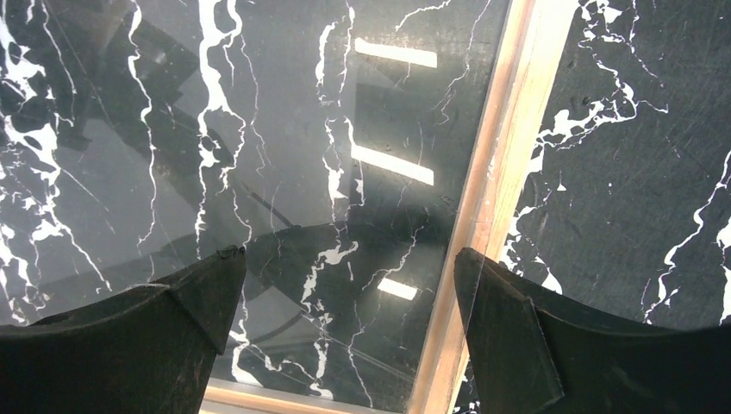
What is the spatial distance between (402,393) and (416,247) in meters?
0.097

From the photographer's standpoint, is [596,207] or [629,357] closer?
[629,357]

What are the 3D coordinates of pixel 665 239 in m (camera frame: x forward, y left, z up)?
(0.181, -0.147, -0.014)

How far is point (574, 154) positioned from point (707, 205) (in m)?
0.069

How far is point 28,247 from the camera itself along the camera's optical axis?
0.698ft

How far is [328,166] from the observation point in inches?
7.22

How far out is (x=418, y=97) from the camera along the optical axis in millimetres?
169

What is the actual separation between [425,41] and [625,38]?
83mm

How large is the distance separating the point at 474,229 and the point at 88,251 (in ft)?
0.702

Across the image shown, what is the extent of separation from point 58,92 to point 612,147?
0.267 m

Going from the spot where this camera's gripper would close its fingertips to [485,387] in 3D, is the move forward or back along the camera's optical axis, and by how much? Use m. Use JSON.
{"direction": "back", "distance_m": 0.038}

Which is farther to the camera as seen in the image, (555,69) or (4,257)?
(4,257)

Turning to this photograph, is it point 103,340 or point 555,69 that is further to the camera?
point 555,69

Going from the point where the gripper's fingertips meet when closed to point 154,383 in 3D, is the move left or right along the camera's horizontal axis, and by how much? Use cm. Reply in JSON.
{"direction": "left", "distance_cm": 4.1}

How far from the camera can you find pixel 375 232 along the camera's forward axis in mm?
192

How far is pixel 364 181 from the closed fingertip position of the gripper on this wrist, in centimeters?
4.8

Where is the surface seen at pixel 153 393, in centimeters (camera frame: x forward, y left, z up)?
(8.4, 4.9, -4.2)

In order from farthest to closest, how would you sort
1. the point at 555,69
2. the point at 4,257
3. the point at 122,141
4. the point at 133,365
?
the point at 4,257
the point at 122,141
the point at 555,69
the point at 133,365

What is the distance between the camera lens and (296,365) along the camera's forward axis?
22.4cm

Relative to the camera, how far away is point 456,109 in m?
0.170

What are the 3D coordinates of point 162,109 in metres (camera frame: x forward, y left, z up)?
(0.181, 0.099, 0.049)

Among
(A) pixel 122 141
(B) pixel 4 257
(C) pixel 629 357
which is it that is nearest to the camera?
(C) pixel 629 357

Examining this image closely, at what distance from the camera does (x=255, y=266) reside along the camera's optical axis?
0.204m

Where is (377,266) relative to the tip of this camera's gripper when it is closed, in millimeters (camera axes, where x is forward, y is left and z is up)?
(49, -14, -12)

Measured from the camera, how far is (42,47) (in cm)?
17.6

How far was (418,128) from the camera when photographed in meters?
0.174

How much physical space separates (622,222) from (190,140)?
21.6cm
